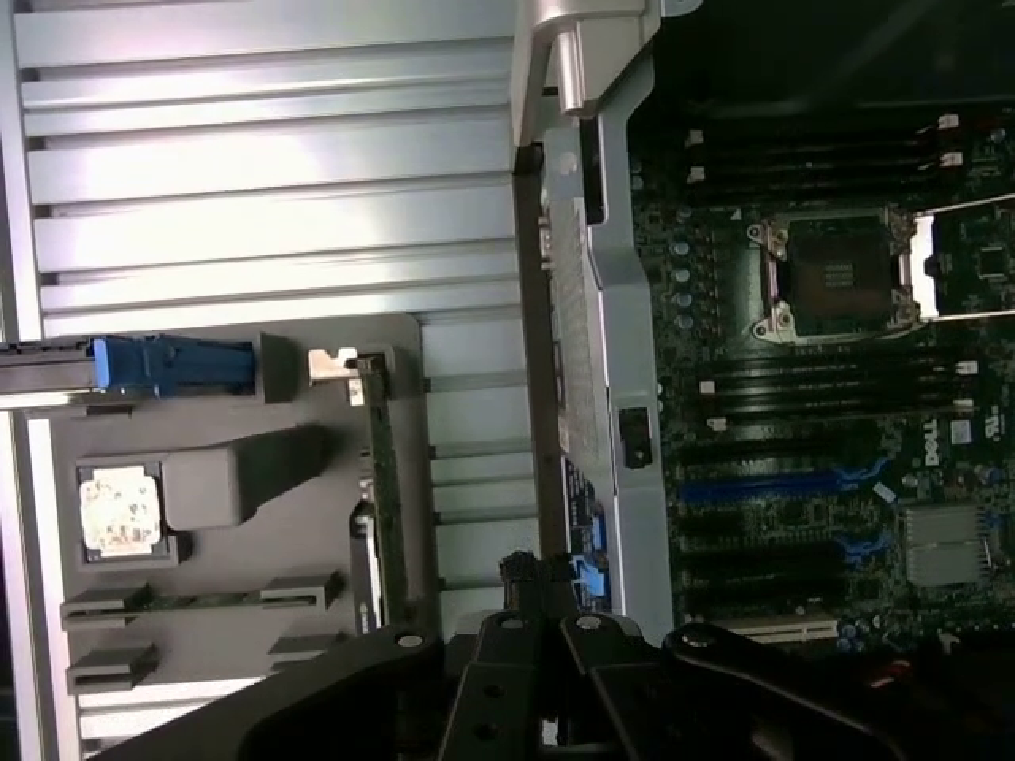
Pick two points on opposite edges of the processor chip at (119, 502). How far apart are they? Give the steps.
Actual span: about 5.0 cm
Edge pixels: (117, 467), (124, 556)
Span in pixels = sqrt((124 - 117)^2 + (556 - 467)^2) = 89 px
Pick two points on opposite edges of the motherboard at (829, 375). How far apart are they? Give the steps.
Actual span: about 30.0 cm
Edge pixels: (822, 122), (837, 648)
Span in pixels = sqrt((837 - 822)^2 + (648 - 122)^2) = 526 px
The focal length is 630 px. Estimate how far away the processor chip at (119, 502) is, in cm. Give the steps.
Depth = focal length * actual span / span in pixels = 630 * 5.0 / 89 = 35.4 cm
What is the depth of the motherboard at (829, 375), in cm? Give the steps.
Depth = focal length * actual span / span in pixels = 630 * 30.0 / 526 = 35.9 cm
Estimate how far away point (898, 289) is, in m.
0.353
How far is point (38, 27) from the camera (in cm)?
36.4
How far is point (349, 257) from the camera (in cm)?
36.9
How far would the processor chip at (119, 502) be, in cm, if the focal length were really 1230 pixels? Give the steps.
Depth = focal length * actual span / span in pixels = 1230 * 5.0 / 89 = 69.1 cm
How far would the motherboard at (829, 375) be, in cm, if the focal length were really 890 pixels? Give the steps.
Depth = focal length * actual span / span in pixels = 890 * 30.0 / 526 = 50.8 cm
